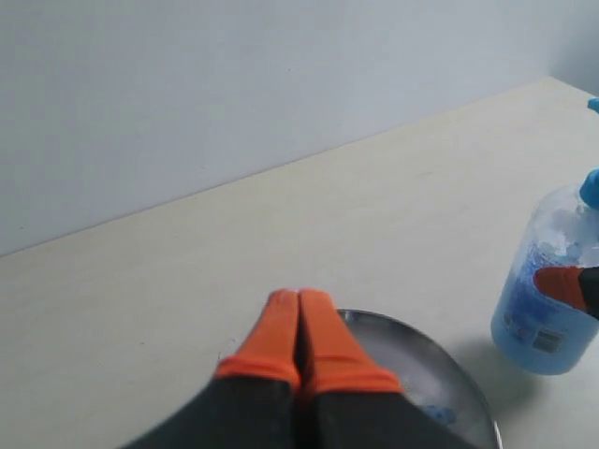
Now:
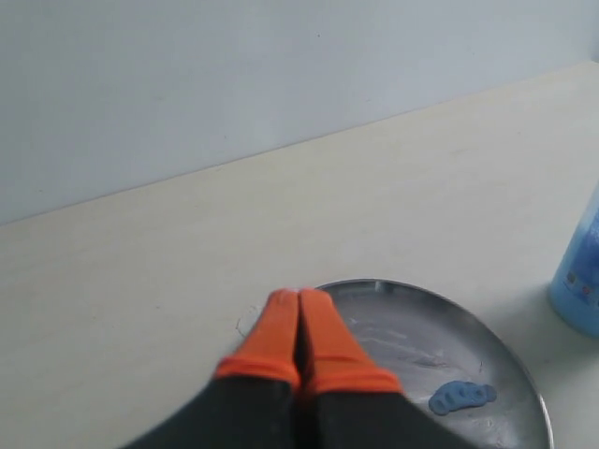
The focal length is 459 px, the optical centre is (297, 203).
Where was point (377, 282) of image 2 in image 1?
[347, 312]
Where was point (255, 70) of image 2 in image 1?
[228, 104]
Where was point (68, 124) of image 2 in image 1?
[47, 165]
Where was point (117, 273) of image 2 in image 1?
[100, 310]
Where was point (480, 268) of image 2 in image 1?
[442, 294]
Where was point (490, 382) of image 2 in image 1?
[450, 405]
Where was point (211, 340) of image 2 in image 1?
[193, 375]
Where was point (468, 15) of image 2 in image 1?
[430, 43]
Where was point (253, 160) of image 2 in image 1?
[229, 187]
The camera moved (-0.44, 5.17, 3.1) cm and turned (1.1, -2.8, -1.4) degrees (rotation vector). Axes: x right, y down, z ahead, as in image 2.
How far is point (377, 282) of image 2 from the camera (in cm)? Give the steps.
Match in image 1: (347, 312)
Lens distortion: small
With the camera's turn undone = (347, 312) rotated by (-1.1, 2.8, 1.4) degrees = (367, 324)
Parallax in y = 324 − 282 = 42 px
Pixels from centre = 324 − 203 = 121 px
Depth = (focal length × move down − pixels from centre × move ahead) ÷ parallax = (459 × 5.17 − 121 × 3.1) ÷ 42 = (2373.03 − 375.1) ÷ 42 = 1997.93 ÷ 42 = 47.6 cm
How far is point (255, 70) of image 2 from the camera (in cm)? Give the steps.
Match in image 1: (228, 104)
Lens distortion: small
With the camera's turn undone = (228, 104) rotated by (-1.1, 2.8, 1.4) degrees = (253, 112)
Parallax in y = 112 − 70 = 42 px
Pixels from centre = 112 − 203 = -91 px
Depth = (focal length × move down − pixels from centre × move ahead) ÷ parallax = (459 × 5.17 − (-91) × 3.1) ÷ 42 = (2373.03 − (-282.1)) ÷ 42 = 2655.13 ÷ 42 = 63.2 cm
